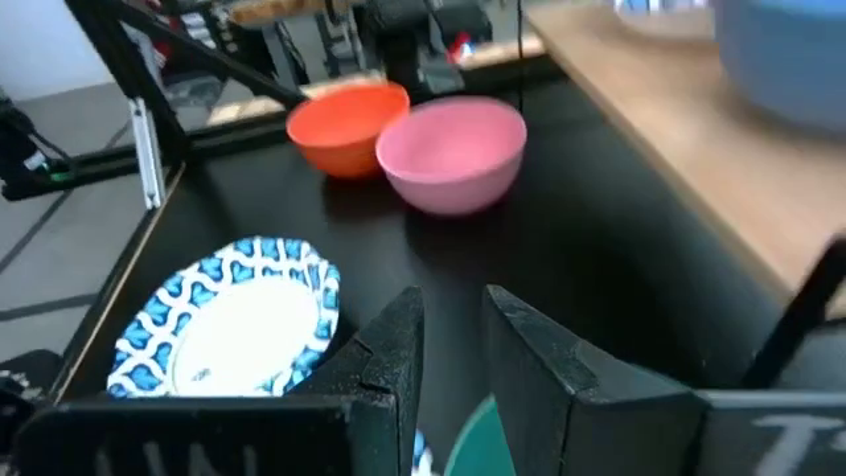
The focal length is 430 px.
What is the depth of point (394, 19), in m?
0.56
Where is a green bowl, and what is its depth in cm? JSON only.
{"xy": [480, 456], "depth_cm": 21.2}
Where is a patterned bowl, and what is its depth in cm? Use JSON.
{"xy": [228, 336], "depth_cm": 37.5}
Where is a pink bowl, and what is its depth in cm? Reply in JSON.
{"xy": [451, 147], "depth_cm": 49.5}
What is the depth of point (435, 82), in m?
0.66
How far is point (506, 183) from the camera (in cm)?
41.3
